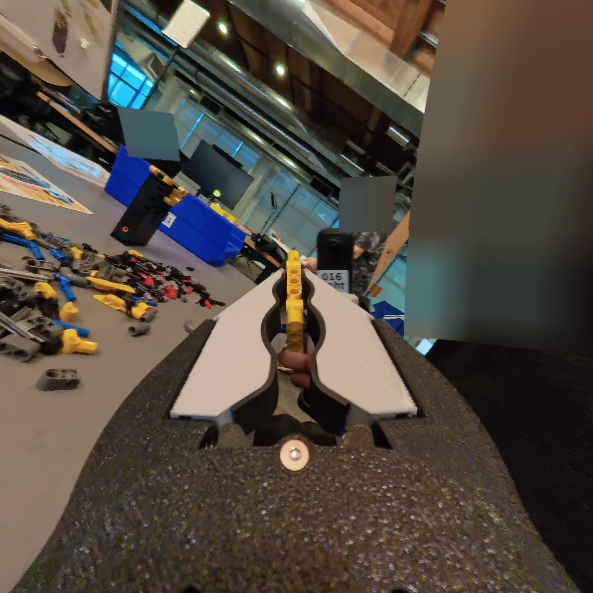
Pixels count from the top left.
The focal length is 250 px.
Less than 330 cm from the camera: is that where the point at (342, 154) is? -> nope
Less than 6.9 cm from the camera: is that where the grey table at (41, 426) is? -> nope
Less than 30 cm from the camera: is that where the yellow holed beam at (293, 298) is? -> yep
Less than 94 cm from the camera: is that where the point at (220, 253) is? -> yep
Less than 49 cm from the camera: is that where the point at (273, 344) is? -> yep
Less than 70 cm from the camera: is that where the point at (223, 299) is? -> yep
